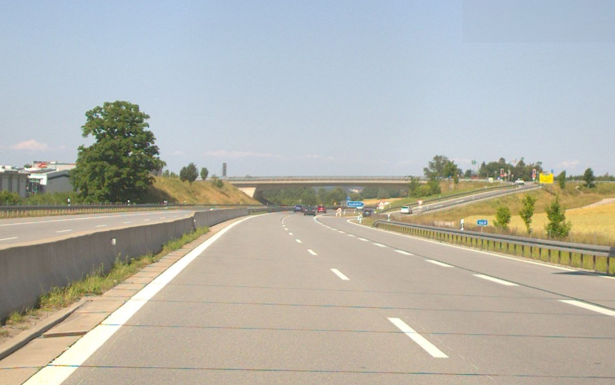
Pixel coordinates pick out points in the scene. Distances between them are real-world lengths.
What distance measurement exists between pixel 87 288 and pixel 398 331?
688cm

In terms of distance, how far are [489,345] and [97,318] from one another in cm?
554

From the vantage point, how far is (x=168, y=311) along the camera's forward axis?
74.1 feet

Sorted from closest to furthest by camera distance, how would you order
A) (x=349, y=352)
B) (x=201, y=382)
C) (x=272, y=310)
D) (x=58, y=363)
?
(x=201, y=382)
(x=58, y=363)
(x=349, y=352)
(x=272, y=310)

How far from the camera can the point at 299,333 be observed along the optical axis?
19.4 meters

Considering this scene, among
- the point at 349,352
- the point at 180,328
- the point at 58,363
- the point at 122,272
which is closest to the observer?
the point at 58,363

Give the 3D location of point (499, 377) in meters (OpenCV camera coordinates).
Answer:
(1.72, 1.65, 15.04)

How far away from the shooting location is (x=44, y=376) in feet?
46.9

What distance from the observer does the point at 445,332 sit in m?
20.3

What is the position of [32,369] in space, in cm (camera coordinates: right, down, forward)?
(-246, 157, 1494)

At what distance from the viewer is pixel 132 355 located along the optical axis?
1624 cm

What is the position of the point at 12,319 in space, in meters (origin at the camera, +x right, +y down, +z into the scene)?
(-3.43, 1.47, 19.43)

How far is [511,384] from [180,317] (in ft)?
25.7

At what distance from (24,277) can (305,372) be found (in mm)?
7409

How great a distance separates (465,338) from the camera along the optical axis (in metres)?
19.6

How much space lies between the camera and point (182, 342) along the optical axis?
17934mm

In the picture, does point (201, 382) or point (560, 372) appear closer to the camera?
point (201, 382)

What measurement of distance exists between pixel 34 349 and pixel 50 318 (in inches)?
138

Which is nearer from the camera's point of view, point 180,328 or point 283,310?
point 180,328

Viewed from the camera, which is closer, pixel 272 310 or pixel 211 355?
pixel 211 355

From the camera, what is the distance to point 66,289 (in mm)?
24378

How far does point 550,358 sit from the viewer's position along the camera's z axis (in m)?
17.3

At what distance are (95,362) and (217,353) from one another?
1614mm
